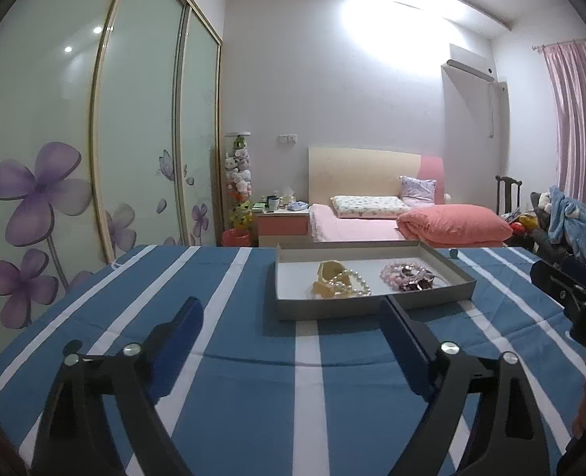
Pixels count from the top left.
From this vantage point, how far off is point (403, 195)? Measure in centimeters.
214.3

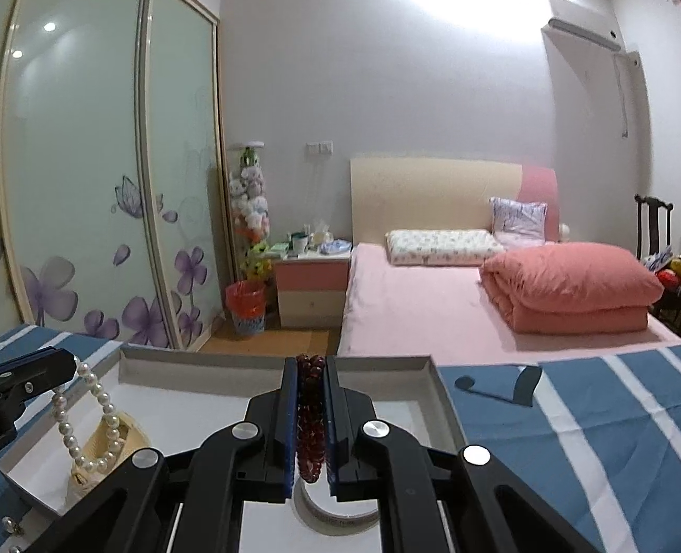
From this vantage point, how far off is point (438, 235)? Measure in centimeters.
187.0

